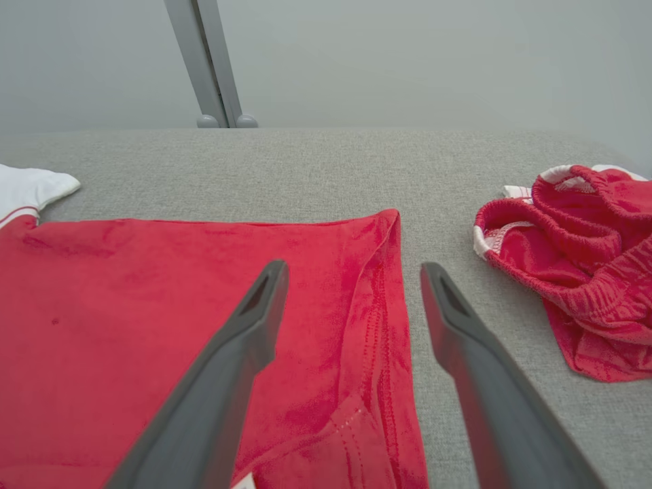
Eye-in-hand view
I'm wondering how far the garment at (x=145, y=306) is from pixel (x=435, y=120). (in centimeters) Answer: 61 cm
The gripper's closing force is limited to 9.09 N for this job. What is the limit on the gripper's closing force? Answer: The closing force is limited to 9.09 N.
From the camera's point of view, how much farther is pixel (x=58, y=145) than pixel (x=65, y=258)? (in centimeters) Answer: 12 cm
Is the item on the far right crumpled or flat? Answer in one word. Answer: Crumpled
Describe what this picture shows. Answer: Two dark gripper fingers reach over a table-like surface where one piece of red clothing is spread out on the left and another red piece with white trim is bunched up on the right.
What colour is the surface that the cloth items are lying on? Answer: The surface is grey.
